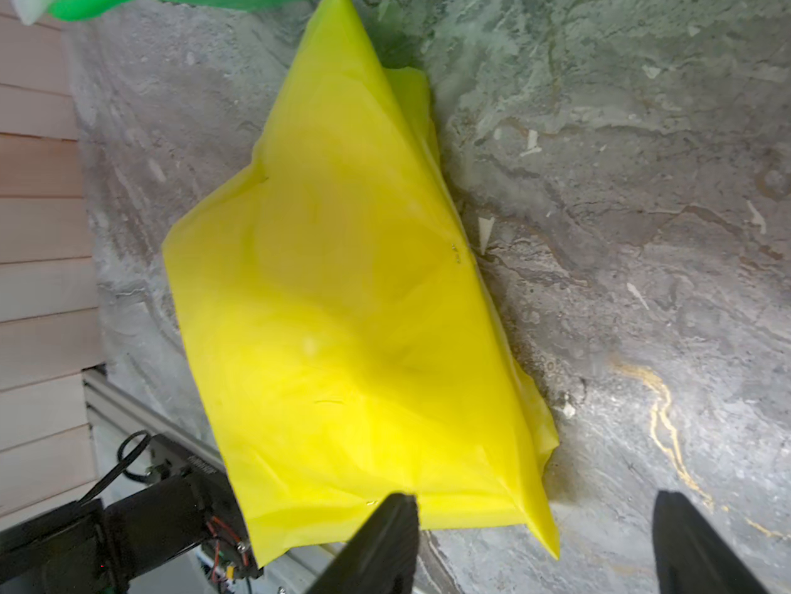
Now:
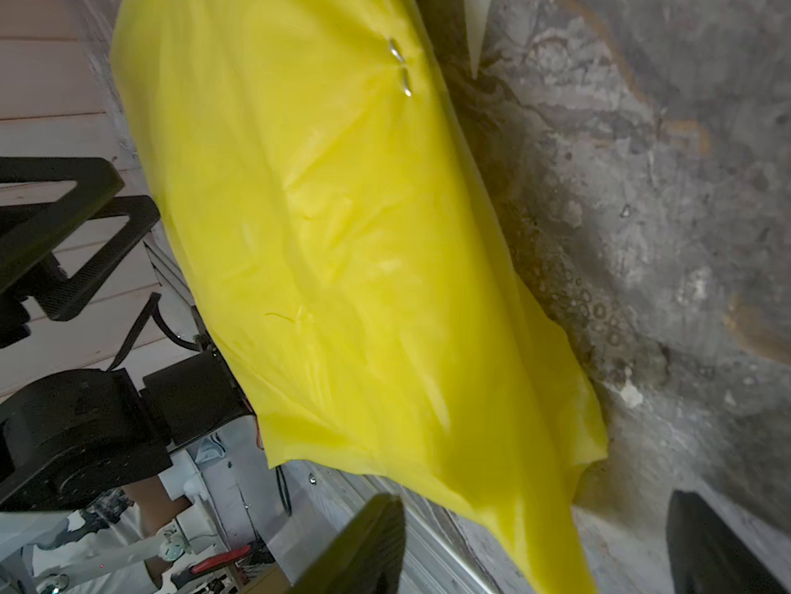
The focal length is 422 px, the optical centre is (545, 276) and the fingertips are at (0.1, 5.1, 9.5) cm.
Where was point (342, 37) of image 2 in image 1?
[426, 240]
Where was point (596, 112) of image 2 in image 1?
[544, 272]
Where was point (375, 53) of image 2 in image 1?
[443, 247]
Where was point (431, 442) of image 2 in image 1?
[467, 442]
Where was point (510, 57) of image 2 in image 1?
[502, 247]
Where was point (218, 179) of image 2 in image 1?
[285, 311]
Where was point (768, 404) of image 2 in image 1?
[628, 397]
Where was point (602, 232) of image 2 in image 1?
[549, 325]
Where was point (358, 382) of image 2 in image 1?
[404, 428]
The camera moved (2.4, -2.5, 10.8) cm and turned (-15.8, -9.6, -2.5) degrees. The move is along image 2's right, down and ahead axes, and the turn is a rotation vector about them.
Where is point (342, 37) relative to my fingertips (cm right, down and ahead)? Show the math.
Match in image 1: (426, 240)
Lens distortion: small
Without the rotation = (426, 240) rotated by (15.8, 9.6, 2.5) degrees = (499, 116)
Disparity in x = 499 - 342 = 157 px
Pixels from centre = 499 - 545 = -46 px
Depth = (focal length * move right - pixels from centre * move ahead) / disparity = (422 * 2.4 - (-46) * 10.8) / 157 = (1012.8 - (-496.8)) / 157 = 1509.6 / 157 = 9.6 cm
Right of the camera ≈ -4.6 cm
Down from the camera ≈ -5.1 cm
Offset = (right, down, depth) - fingertips = (-4.6, -5.1, 9.6) - (0.1, 5.1, 9.5) = (-4.7, -10.2, 0.1) cm
Would the fingertips close on that exact spot? no
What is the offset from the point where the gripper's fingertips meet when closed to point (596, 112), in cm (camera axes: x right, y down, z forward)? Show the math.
Match in image 1: (544, 272)
Lens distortion: small, but non-square pixels can throw off triangulation
Depth ≈ 9.2 cm
Right of the camera ≈ 1.1 cm
Down from the camera ≈ -3.3 cm
Offset = (right, down, depth) - fingertips = (1.1, -3.3, 9.2) - (0.1, 5.1, 9.5) = (1.0, -8.4, -0.3) cm
Would the fingertips close on that exact spot? no
